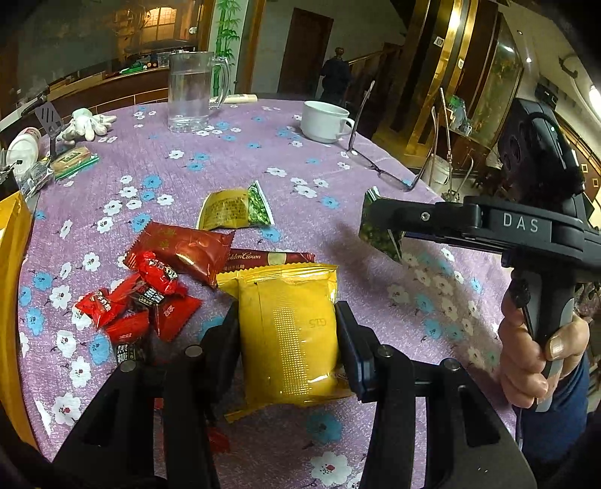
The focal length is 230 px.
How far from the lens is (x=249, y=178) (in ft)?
0.869

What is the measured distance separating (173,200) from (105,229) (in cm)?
7.8

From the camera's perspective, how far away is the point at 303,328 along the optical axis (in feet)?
0.306

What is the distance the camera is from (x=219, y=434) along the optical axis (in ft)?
0.297

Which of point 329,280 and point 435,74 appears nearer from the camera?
point 329,280

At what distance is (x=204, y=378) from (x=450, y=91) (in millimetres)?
2409

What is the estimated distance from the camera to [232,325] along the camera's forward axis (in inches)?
3.77

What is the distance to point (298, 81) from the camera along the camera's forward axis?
3.669m

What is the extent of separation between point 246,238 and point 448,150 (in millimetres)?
2140

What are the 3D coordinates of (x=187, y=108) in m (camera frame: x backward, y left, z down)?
(-0.321, 0.177, -0.239)

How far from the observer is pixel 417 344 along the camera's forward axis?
0.489 ft

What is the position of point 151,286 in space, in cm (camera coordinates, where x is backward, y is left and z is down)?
(-13.2, 9.1, 2.6)

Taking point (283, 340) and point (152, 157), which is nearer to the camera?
point (283, 340)

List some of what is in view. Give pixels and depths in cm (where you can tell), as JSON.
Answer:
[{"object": "brown bar", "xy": [269, 257], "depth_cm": 17.3}, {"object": "yellow snack packet", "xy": [290, 330], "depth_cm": 9.3}, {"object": "biscuit pack", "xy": [70, 159]}, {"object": "white mug", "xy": [325, 120], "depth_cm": 35.4}, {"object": "purple flowered tablecloth", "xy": [338, 180], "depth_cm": 30.1}, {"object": "dark red packet", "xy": [184, 251], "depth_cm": 14.4}]

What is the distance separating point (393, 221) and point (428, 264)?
0.415 ft

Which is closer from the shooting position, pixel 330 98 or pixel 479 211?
pixel 479 211

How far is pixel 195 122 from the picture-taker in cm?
34.8

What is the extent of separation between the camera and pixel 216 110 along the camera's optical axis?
422 mm
